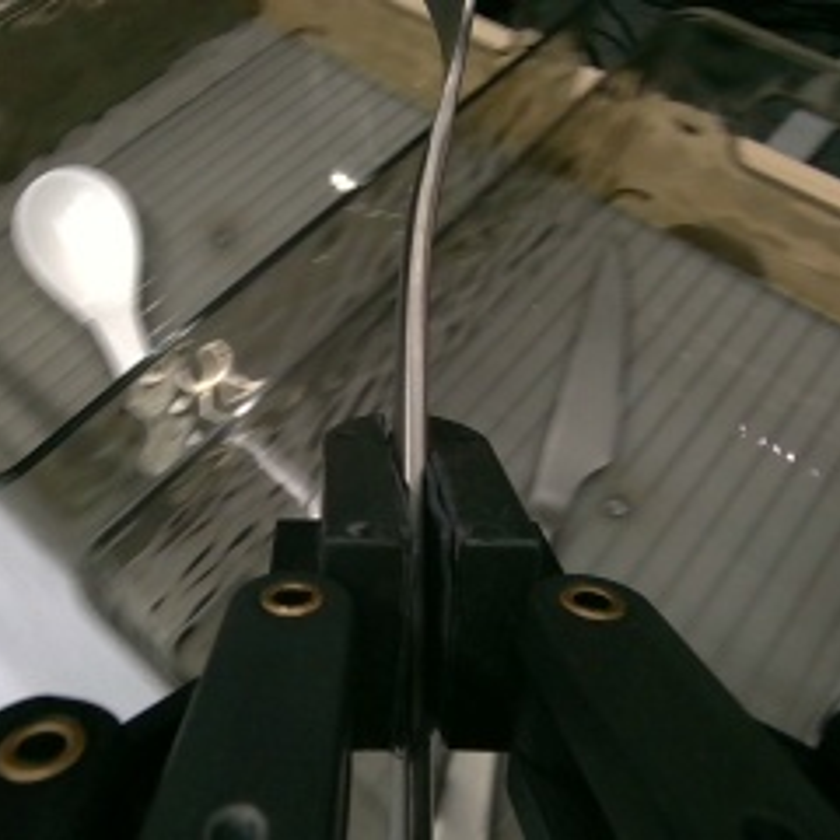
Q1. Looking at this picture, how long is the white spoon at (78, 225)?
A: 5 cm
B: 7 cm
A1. B

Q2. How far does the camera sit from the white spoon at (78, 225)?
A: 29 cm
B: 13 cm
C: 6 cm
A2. A

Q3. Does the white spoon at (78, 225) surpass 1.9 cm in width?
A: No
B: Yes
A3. B

